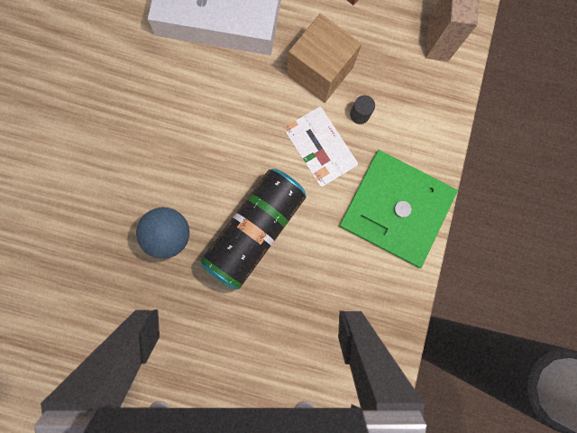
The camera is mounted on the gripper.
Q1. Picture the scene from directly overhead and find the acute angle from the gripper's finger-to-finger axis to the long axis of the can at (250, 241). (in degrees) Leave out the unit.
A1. 55

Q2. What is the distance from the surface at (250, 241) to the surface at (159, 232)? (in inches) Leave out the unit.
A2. 3.7

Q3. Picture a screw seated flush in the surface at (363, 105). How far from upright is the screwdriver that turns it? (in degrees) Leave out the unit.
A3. 0

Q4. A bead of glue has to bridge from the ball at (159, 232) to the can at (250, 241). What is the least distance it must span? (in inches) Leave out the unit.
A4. 0.9

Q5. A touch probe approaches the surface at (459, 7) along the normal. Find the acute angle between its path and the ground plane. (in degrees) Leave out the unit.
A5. 90

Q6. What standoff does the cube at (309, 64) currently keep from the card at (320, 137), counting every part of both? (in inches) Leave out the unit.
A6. 0.3

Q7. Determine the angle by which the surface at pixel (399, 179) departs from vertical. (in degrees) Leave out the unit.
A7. 90

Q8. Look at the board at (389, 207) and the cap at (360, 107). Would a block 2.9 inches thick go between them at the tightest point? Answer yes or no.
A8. No.

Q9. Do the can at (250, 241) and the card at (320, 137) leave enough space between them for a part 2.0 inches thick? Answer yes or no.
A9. No.

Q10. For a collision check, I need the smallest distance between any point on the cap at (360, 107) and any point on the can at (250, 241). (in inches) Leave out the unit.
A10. 4.4

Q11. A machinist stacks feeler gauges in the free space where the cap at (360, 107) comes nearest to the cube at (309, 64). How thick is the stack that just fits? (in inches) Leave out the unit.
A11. 1.2

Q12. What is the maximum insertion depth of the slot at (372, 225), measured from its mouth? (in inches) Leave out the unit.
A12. 0.3

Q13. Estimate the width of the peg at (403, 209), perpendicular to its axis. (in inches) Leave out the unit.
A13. 0.7

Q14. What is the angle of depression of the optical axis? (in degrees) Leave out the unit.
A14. 82

